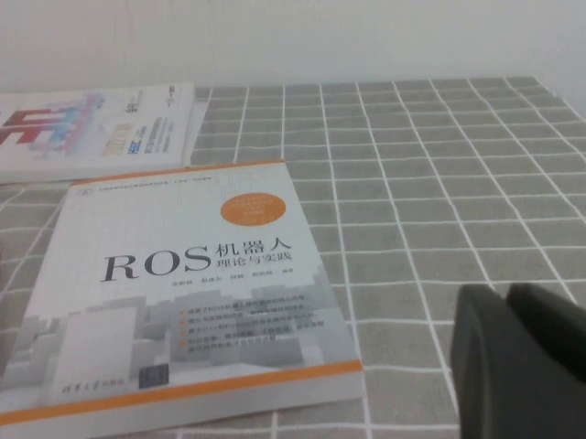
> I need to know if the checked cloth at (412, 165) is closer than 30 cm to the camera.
nope
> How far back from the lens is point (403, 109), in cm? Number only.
65.0
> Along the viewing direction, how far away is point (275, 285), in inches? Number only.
13.5
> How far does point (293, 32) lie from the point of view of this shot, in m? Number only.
0.701
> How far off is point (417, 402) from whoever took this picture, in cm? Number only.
29.2
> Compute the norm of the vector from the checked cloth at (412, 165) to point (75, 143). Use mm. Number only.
336
